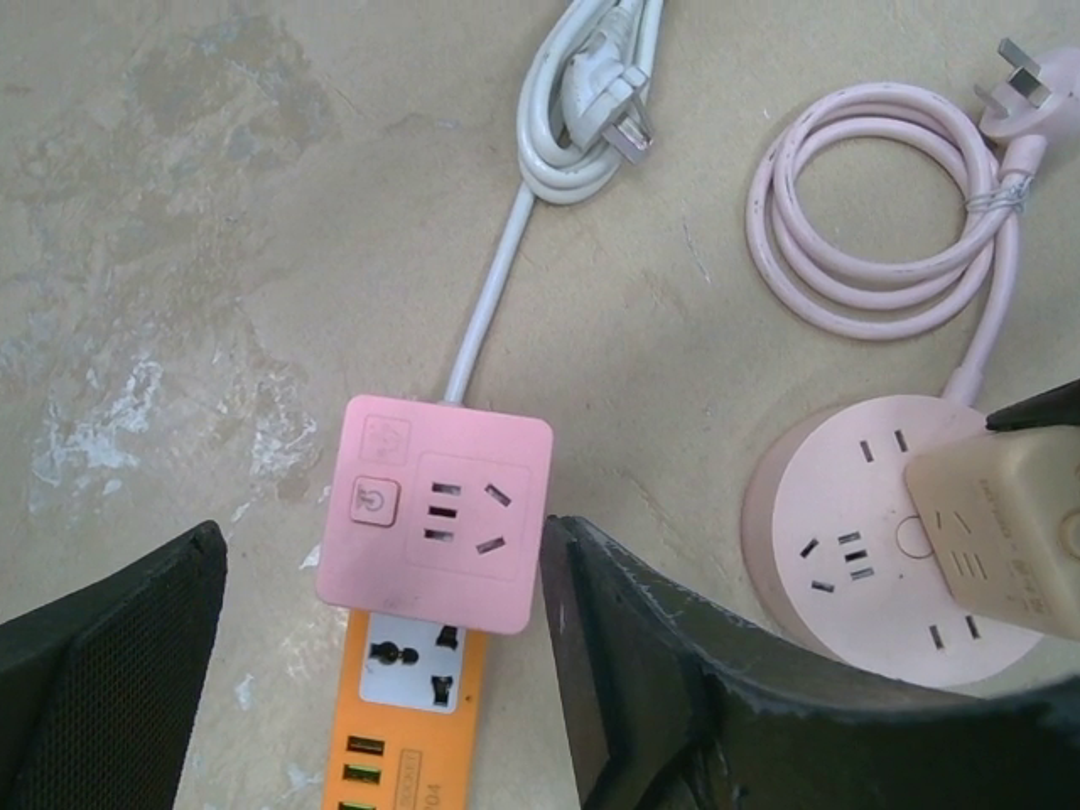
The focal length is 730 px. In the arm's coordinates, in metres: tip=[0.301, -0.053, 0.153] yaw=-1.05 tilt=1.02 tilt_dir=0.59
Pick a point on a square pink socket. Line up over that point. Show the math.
Square pink socket: at (444, 464)
Where the gripper would land: (419, 533)
Gap right in the picture ≈ 0.007 m
Gap up in the picture ≈ 0.019 m
Picture right, in the arm's axes = (cos(yaw), sin(yaw)) = (cos(-1.05), sin(-1.05)) = (0.498, -0.867)
Picture up, in the arm's axes = (-sin(yaw), cos(yaw)) = (0.867, 0.498)
Move = gap right * picture right + gap up * picture up = 0.007 * (0.498, -0.867) + 0.019 * (0.867, 0.498) = (0.020, 0.003) m
Target = tip + move = (0.301, -0.053) + (0.020, 0.003) = (0.321, -0.050) m
Distance to move = sqrt(0.020^2 + 0.003^2) = 0.02022 m
Lined up to begin with (within 0.02 m)? 0.02022 >= 0.02, so no
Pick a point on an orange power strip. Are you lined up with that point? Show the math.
Orange power strip: at (399, 755)
Where the gripper would land: (419, 533)
Gap right in the picture ≈ -0.012 m
Gap up in the picture ≈ -0.074 m
Picture right, in the arm's axes = (cos(yaw), sin(yaw)) = (cos(-1.05), sin(-1.05)) = (0.498, -0.867)
Picture up, in the arm's axes = (-sin(yaw), cos(yaw)) = (0.867, 0.498)
Move = gap right * picture right + gap up * picture up = -0.012 * (0.498, -0.867) + (-0.074) * (0.867, 0.498) = (-0.070, -0.026) m
Target = tip + move = (0.301, -0.053) + (-0.070, -0.026) = (0.231, -0.079) m
Distance to move = sqrt((-0.070)^2 + (-0.026)^2) = 0.075 m
Lined up (within 0.02 m)? 0.075 >= 0.02, so no
